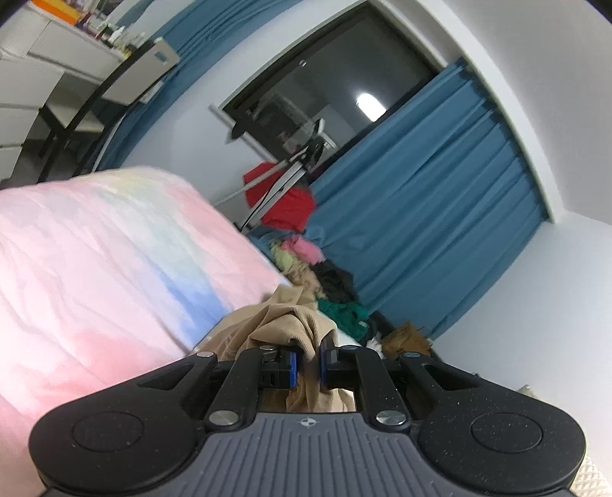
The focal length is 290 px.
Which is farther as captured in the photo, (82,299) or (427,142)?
(427,142)

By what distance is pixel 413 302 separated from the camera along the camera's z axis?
6.766 feet

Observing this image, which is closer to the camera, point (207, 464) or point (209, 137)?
point (207, 464)

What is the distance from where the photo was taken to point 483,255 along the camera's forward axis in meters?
1.97

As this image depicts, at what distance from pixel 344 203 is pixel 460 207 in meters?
0.88

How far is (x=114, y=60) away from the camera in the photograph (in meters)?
0.72

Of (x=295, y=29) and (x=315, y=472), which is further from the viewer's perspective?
(x=295, y=29)

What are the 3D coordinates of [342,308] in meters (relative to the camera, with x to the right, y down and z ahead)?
(0.180, 0.229, 1.508)

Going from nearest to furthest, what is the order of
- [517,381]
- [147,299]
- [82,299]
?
[82,299], [147,299], [517,381]

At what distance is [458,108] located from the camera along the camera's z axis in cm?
156.8

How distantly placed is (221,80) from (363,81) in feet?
3.19

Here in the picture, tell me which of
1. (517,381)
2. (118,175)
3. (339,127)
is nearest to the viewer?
(118,175)

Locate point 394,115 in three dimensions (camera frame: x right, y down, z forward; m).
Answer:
(0.543, -0.955, 1.567)

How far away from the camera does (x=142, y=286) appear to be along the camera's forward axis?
295 millimetres

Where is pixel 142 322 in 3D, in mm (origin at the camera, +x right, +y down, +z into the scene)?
(-176, 60, 260)

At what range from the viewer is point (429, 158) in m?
1.69

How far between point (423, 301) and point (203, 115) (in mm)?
2057

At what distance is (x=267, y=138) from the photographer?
65.52 inches

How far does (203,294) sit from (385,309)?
1836 mm

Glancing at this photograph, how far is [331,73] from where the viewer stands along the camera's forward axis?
1649 mm

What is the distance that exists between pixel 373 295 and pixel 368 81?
5.124 ft

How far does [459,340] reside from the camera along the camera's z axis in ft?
6.54

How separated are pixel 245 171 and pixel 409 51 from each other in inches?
61.31
